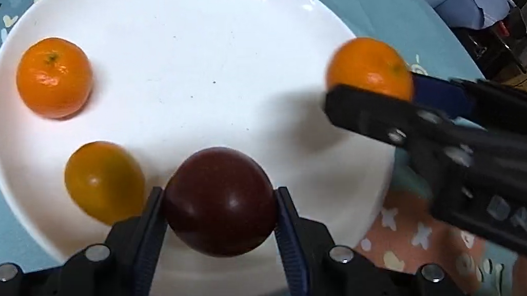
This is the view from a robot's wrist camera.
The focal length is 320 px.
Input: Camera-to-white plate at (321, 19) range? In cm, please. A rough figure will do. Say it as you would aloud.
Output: twenty-four centimetres
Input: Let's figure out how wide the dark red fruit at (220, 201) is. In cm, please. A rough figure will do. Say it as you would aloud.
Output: four centimetres
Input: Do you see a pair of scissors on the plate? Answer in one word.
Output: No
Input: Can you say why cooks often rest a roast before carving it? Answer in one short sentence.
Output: Resting helps the meat keep more of its juices when it is cut.
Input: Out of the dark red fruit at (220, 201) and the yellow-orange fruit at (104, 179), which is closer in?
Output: the dark red fruit
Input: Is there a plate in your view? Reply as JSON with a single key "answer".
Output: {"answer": "yes"}
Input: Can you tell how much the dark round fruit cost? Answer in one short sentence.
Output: I can't tell its price from the photo.
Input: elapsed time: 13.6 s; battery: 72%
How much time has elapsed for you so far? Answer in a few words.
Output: 13.6 s
